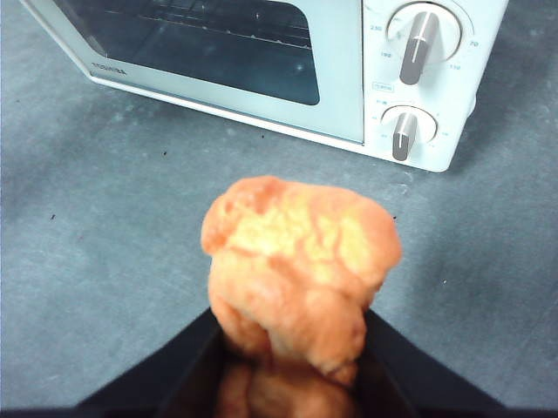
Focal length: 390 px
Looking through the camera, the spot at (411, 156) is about 29.5 cm away.
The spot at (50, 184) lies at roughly 40.1 cm from the camera.
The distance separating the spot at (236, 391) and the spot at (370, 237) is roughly 4.8 cm.
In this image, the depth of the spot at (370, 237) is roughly 9.3 cm.
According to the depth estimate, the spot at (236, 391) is 9.2 cm from the camera.
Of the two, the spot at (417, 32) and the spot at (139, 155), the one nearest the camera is the spot at (417, 32).
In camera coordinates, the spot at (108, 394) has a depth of 7.0 cm.
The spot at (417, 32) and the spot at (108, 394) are 18.7 cm apart.
